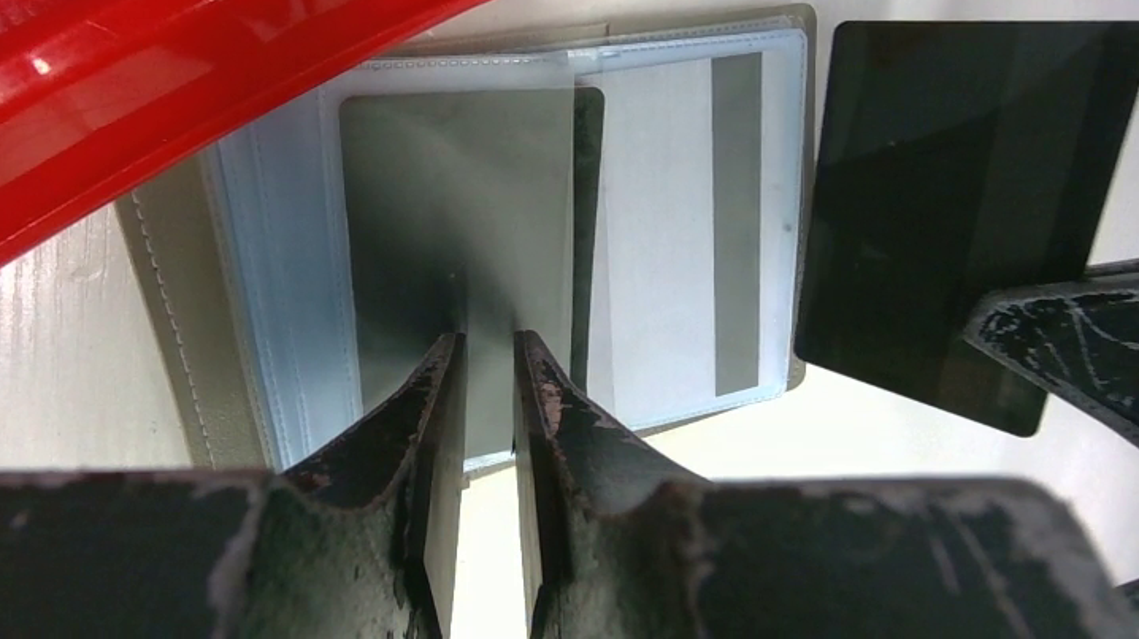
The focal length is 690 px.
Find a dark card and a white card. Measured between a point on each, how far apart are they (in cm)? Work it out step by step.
Dark card: pixel (955, 195), depth ≈ 14.6 cm
White card: pixel (654, 229), depth ≈ 15.7 cm
Gap across the image ≈ 6.3 cm
Depth gap = 15.7 - 14.6 = 1.1 cm
Total distance = √(gap across the image² + depth gap²) = √(6.3² + 1.1²) = 6.4 cm
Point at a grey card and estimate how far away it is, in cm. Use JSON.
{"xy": [456, 211], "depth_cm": 13.7}
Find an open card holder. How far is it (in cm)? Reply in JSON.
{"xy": [170, 338], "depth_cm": 12.9}
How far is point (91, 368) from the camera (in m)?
0.13
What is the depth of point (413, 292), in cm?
13.9
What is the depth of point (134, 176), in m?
0.09
